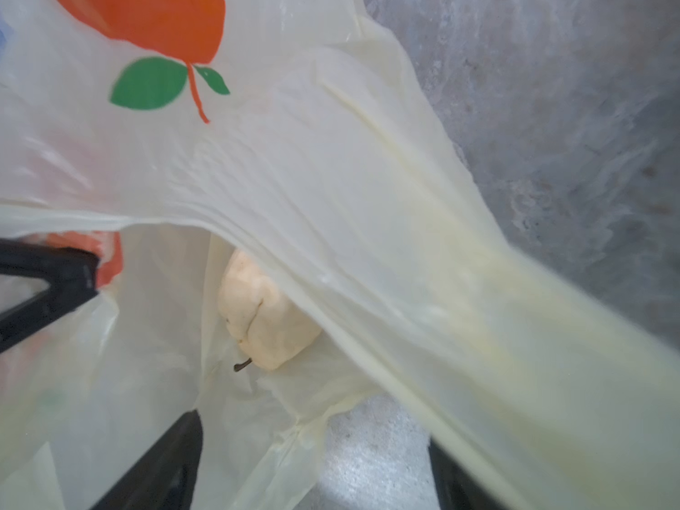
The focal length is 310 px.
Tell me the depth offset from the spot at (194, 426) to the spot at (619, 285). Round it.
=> roughly 0.07 m
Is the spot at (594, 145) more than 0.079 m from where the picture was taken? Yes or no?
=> yes
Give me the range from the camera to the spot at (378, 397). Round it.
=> roughly 0.19 m
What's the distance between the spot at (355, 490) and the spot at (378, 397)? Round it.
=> roughly 0.05 m
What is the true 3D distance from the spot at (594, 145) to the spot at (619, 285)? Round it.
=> roughly 0.07 m
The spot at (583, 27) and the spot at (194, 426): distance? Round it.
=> roughly 0.26 m
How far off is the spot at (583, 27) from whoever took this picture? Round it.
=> roughly 0.18 m
